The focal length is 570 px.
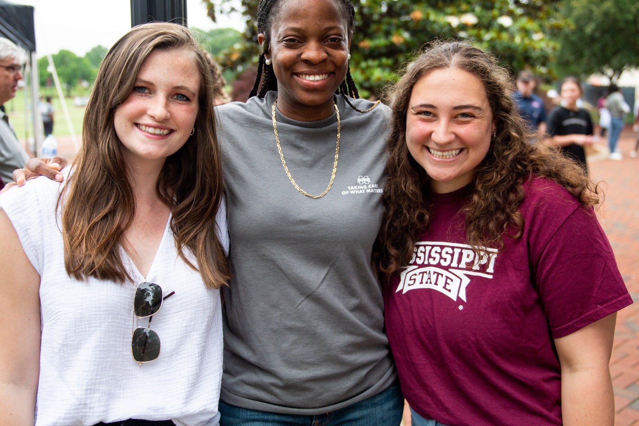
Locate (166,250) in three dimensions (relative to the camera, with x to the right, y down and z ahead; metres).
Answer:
(-0.42, 0.10, 1.60)

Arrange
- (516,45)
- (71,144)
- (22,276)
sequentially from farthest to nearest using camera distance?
(71,144), (516,45), (22,276)

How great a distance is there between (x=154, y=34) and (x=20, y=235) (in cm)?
63

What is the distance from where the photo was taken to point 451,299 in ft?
5.50

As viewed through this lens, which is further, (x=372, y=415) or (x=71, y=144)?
(x=71, y=144)

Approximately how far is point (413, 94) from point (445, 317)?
692 millimetres

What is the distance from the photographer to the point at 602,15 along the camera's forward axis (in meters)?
25.8

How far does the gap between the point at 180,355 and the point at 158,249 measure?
0.29 metres

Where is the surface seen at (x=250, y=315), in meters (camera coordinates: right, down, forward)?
(-0.21, 0.31, 1.74)

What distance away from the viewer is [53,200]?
151 centimetres

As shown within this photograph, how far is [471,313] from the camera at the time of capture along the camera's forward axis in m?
1.63

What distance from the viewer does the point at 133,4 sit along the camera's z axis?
194 cm

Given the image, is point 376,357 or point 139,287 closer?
point 139,287

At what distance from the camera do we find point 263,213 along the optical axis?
67.8 inches

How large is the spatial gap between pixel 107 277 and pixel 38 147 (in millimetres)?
11043

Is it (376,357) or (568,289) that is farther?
(376,357)

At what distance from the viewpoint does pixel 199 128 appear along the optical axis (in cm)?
173

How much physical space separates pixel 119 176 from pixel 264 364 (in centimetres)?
69

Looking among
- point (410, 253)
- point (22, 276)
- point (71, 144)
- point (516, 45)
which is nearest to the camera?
point (22, 276)

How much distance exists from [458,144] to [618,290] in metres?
0.59

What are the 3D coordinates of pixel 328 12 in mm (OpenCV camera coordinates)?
(31, -650, 1833)

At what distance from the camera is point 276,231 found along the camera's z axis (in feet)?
5.62

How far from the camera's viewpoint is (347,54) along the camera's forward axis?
1942 millimetres
